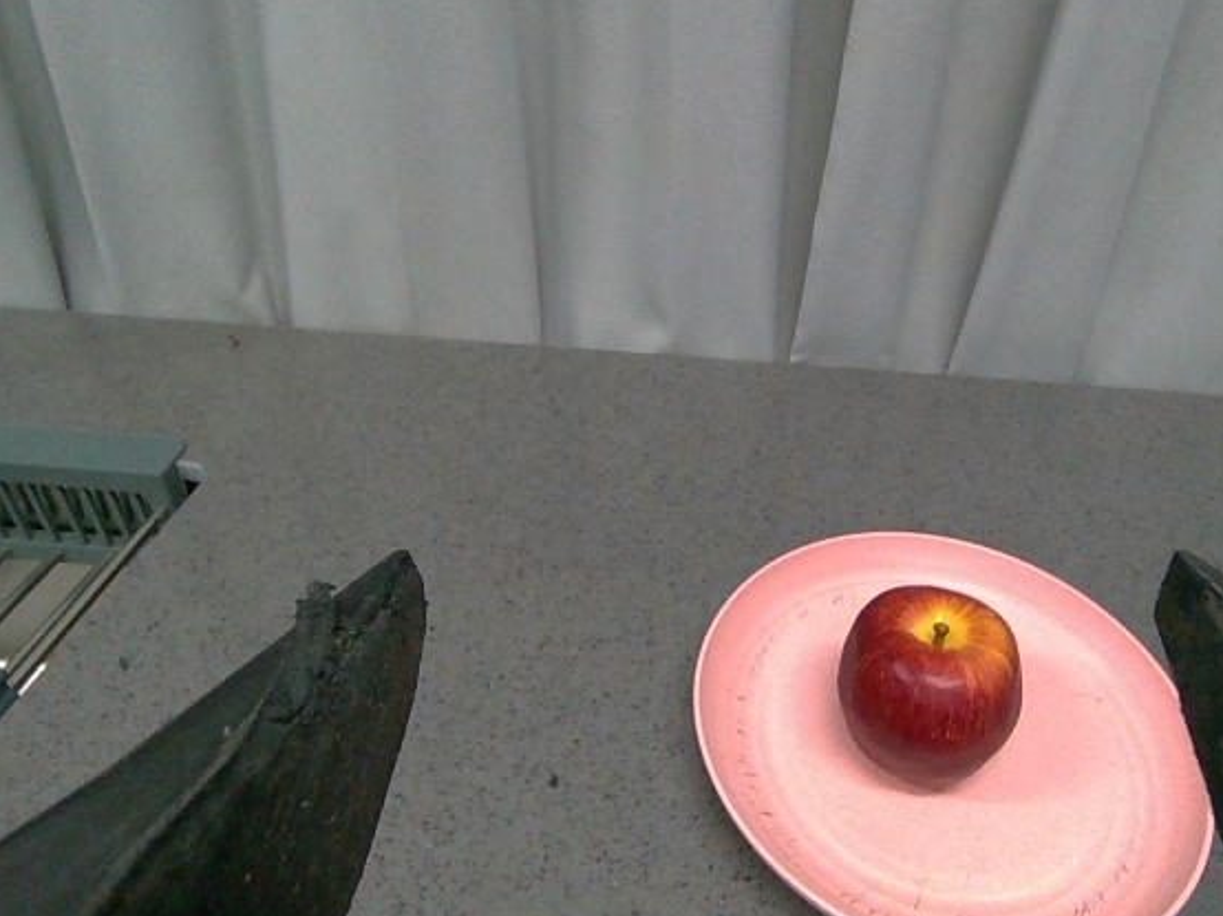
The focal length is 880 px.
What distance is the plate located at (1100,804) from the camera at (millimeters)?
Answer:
Approximately 382 mm.
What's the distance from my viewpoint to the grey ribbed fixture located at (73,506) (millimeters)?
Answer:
It's 579 mm away.
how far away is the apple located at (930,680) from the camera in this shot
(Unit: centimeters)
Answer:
I'd estimate 35.2 cm.
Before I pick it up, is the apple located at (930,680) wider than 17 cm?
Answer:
no
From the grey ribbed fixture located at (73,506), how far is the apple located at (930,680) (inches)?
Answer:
~22.0 in
